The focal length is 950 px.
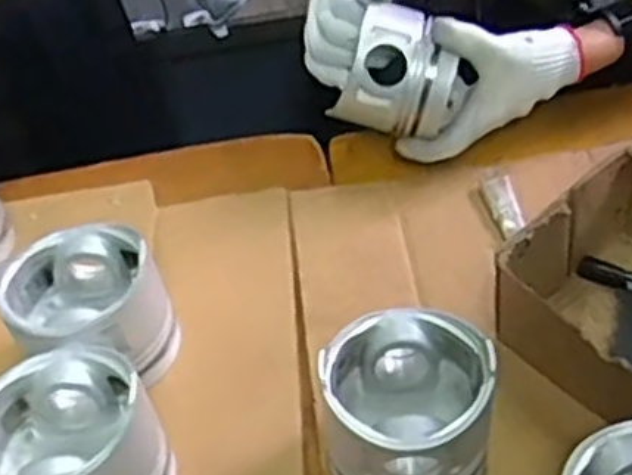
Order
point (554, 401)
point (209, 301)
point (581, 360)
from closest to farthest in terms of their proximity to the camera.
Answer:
point (581, 360), point (554, 401), point (209, 301)

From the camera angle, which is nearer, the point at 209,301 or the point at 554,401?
the point at 554,401

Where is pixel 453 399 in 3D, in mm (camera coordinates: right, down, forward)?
(88, 104, 603)

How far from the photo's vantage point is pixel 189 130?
4.794 feet

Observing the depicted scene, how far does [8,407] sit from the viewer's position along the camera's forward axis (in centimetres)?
61.6

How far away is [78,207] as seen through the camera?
0.817 metres

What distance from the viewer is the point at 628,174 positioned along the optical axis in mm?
662

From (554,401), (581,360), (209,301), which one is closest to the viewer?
(581,360)

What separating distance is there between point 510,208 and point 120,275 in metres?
0.300

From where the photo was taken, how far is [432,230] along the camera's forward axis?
29.48 inches

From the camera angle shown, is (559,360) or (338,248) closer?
(559,360)

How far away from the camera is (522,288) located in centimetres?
59.1

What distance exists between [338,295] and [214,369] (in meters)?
0.104

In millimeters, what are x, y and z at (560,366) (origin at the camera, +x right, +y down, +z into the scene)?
(158, 84, 601)

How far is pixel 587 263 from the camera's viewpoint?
690 millimetres

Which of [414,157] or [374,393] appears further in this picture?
[414,157]

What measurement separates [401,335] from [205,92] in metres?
0.913

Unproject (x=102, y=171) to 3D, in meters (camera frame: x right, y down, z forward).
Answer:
(-0.185, -0.057, 0.848)

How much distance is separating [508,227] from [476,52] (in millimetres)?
140

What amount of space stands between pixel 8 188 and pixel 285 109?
64.0 cm

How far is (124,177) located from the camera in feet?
2.781

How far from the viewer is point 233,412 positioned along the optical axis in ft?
2.168

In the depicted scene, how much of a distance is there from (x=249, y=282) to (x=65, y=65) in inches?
16.71
